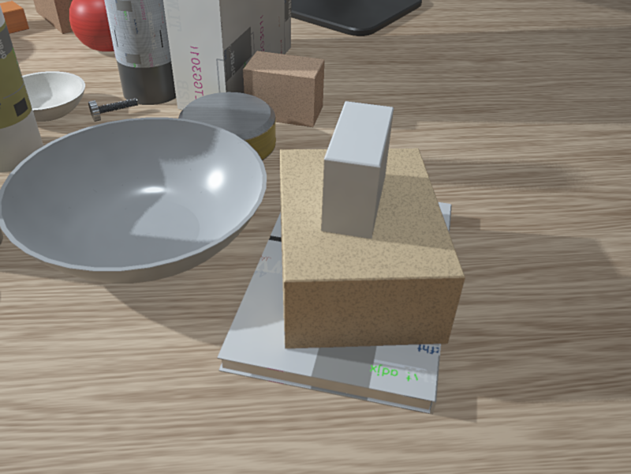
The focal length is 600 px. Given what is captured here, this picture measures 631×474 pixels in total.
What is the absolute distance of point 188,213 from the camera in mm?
466

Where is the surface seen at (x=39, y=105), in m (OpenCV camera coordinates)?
(-0.271, -0.129, 0.590)

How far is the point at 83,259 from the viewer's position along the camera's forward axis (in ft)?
1.380

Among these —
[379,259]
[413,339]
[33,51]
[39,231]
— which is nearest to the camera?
[379,259]

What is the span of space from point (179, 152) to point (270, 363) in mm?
218

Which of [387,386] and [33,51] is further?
[33,51]

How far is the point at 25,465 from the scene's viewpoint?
1.017ft

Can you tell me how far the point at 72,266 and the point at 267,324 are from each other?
0.120m

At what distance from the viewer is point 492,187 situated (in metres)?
0.512

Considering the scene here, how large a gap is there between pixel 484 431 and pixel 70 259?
11.38 inches

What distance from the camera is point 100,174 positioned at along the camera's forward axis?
0.476 meters

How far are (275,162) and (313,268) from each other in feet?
0.734

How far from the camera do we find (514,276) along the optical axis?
429 millimetres

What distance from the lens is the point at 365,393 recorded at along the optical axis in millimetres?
344

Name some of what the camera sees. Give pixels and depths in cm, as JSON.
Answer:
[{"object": "box", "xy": [287, 85], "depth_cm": 55.7}, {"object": "bowl", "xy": [53, 93], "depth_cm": 60.3}]

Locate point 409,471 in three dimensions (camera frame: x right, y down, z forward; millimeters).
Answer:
(49, 122, 314)

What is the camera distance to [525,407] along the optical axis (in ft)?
1.134

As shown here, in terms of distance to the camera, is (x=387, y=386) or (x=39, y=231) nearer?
(x=387, y=386)
